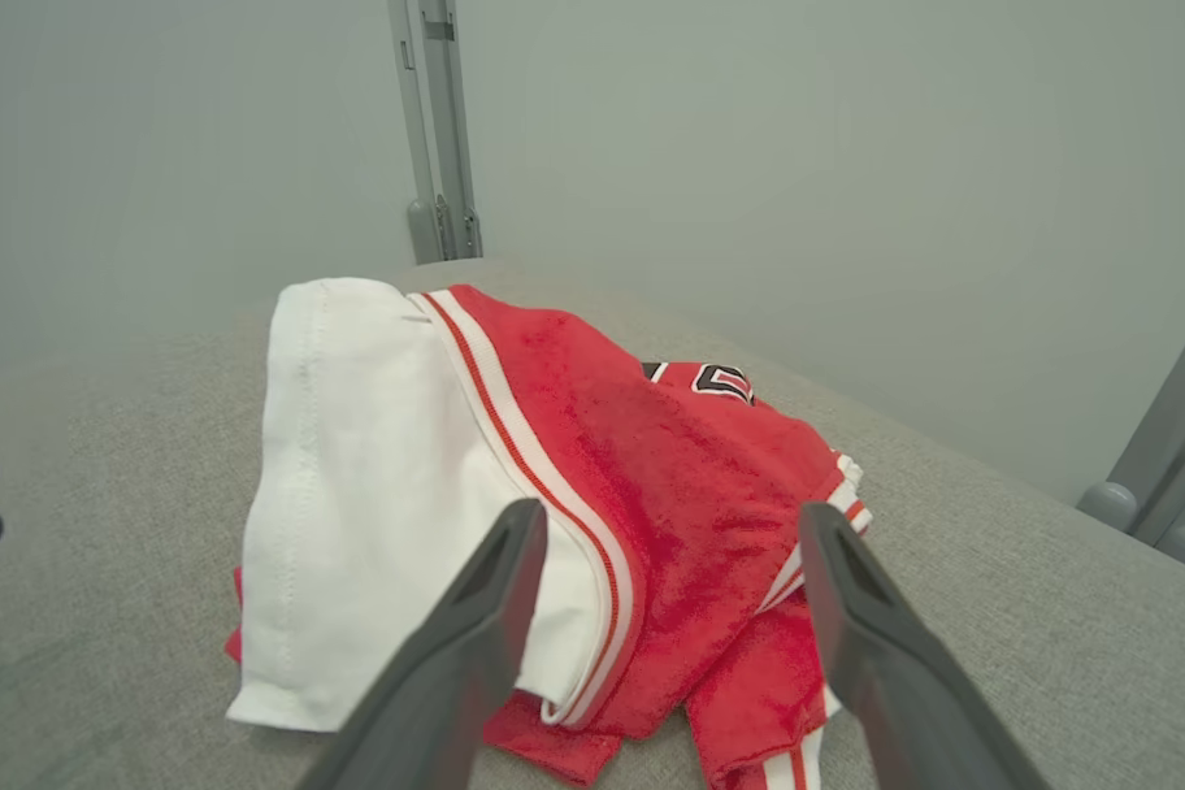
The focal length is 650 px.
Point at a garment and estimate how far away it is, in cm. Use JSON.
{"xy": [456, 404], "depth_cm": 20.7}
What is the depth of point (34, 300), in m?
0.755
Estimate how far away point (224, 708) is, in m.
0.196
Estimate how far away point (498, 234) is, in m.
1.035
